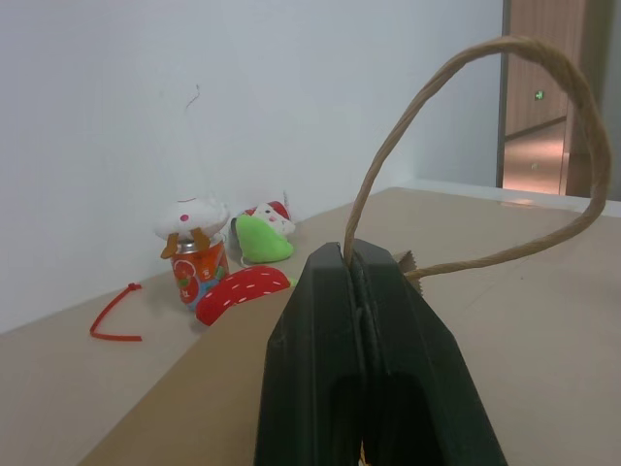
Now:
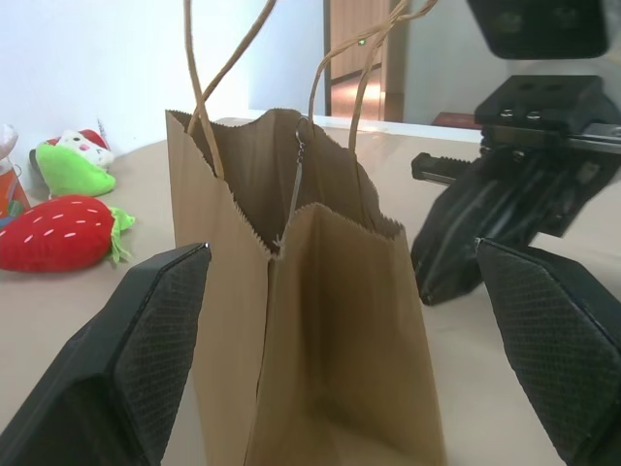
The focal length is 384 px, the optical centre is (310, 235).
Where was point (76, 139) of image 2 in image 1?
[267, 211]
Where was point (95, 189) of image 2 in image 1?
[277, 256]
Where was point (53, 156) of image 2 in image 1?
[249, 226]
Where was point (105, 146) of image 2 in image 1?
[288, 216]
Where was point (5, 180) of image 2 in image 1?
[216, 249]
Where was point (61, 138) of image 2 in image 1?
[256, 210]
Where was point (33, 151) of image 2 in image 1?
[234, 220]
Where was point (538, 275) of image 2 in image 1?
on the gripper
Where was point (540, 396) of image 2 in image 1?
on the gripper
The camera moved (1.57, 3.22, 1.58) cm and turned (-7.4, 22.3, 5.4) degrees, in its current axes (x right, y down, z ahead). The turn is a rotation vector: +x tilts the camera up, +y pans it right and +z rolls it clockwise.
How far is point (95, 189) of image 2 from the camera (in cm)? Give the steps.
Match in image 1: (277, 256)
Lens distortion: small
With the camera's turn undone = (277, 256) rotated by (7.4, -22.3, -5.4) degrees = (112, 216)
Shift in y = 216 − 189 = 27 px
Pixels from centre = 216 − 235 = -19 px
Depth = (focal length × move down − pixels from centre × move ahead) / shift = (384 × 3.22 − (-19) × 1.58) / 27 = (1236.48 − (-30.02)) / 27 = 1266.5 / 27 = 46.9 cm
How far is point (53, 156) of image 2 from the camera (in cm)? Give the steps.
Match in image 1: (249, 226)
Lens distortion: small
With the camera's turn undone = (249, 226) rotated by (7.4, -22.3, -5.4) degrees = (71, 185)
Shift in y = 185 − 156 = 29 px
Pixels from centre = 185 − 235 = -50 px
Depth = (focal length × move down − pixels from centre × move ahead) / shift = (384 × 3.22 − (-50) × 1.58) / 29 = (1236.48 − (-79)) / 29 = 1315.48 / 29 = 45.4 cm
